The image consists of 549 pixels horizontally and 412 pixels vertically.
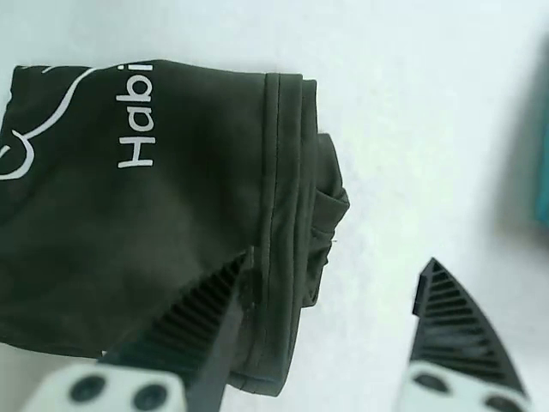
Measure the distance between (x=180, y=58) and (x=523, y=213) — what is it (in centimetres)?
20.4

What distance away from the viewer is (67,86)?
19.9 cm

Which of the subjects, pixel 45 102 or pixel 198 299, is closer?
pixel 198 299

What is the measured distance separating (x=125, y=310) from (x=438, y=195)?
0.170 meters

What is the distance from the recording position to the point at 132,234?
193 millimetres

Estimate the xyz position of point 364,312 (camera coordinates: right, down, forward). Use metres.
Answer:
(0.044, 0.057, 0.207)

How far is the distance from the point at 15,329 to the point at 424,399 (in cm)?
19.3

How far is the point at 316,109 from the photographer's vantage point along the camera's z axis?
0.692 feet

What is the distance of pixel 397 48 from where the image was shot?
0.212 metres

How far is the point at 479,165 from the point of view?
20.9cm

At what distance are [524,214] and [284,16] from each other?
0.168 metres

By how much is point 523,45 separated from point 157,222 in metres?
0.218

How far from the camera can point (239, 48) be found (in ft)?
0.700

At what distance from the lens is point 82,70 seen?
20.1 cm

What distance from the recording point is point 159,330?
0.299 ft

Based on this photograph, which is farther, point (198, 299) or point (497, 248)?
point (497, 248)

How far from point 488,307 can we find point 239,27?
0.202 metres

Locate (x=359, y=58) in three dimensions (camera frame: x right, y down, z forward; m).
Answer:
(0.042, -0.081, 0.212)

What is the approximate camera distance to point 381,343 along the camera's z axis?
20.7 centimetres

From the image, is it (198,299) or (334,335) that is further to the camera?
(334,335)

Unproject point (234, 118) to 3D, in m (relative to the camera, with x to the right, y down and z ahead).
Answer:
(-0.024, -0.043, 0.191)
